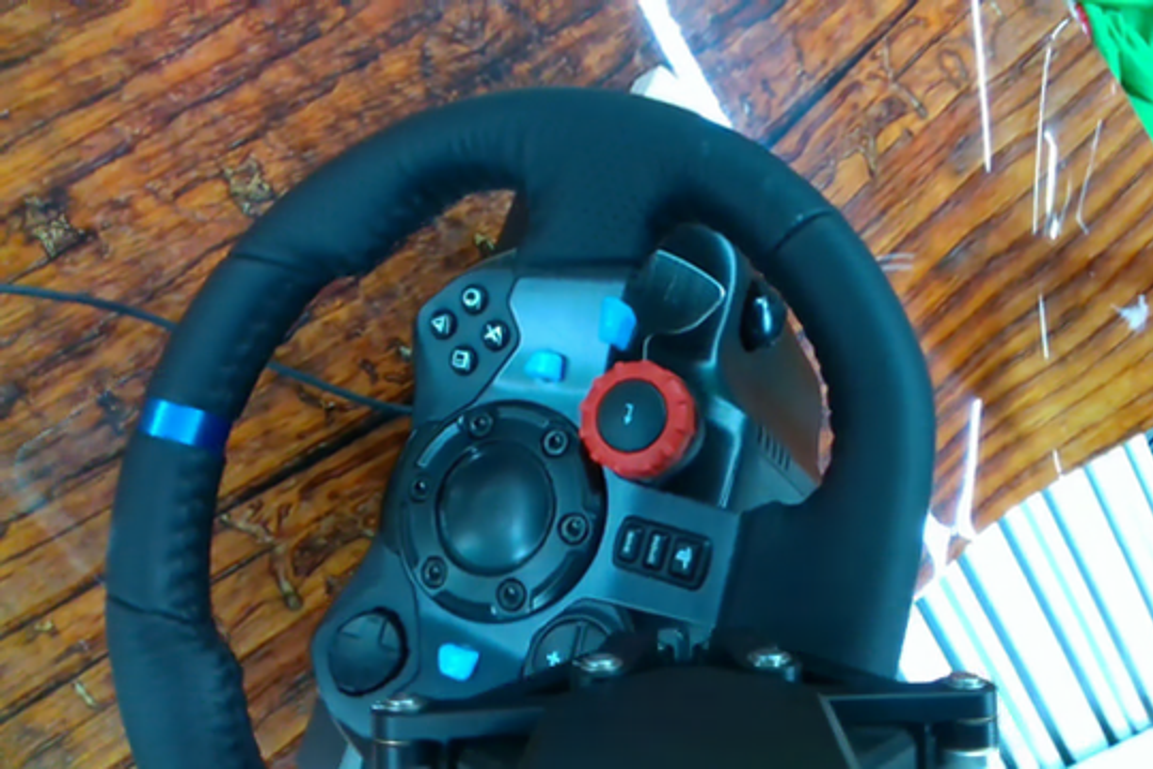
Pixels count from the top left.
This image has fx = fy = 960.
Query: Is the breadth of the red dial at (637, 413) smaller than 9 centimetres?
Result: Yes
